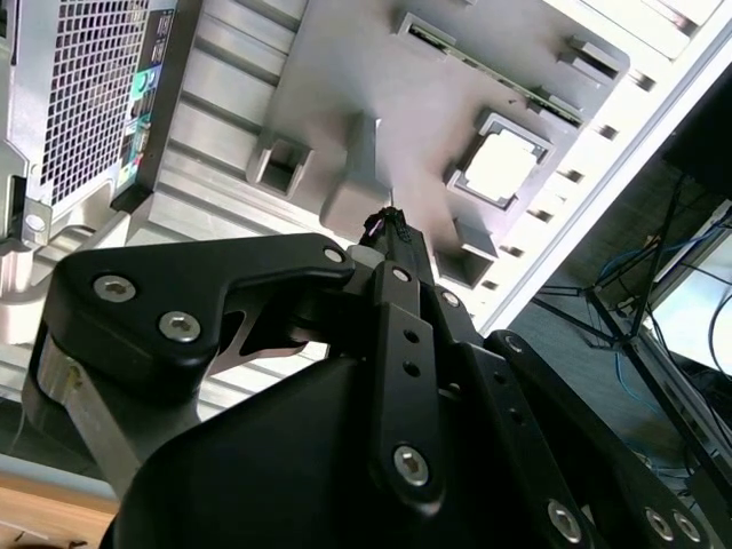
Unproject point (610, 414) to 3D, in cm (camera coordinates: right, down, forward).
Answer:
(96.3, 56.3, 176.0)

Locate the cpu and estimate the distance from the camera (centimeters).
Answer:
[503,170], 34.0 centimeters

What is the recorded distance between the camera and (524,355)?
0.118m

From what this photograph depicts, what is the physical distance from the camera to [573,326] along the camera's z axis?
1525 mm

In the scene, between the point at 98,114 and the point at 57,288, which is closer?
the point at 57,288

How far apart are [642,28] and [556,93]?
2.63 inches

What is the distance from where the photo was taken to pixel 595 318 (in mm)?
1343

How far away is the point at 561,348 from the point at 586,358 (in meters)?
0.112

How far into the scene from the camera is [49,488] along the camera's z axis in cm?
83.2

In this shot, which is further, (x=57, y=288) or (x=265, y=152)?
(x=265, y=152)

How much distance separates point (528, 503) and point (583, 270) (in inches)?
59.09

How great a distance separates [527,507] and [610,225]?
145.1 centimetres

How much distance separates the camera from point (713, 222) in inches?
40.96

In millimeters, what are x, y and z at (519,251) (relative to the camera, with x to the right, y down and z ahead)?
(140, -18, 407)

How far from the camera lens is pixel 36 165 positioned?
207 millimetres

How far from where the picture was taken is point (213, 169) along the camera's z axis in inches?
14.36

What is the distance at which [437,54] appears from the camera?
305 millimetres
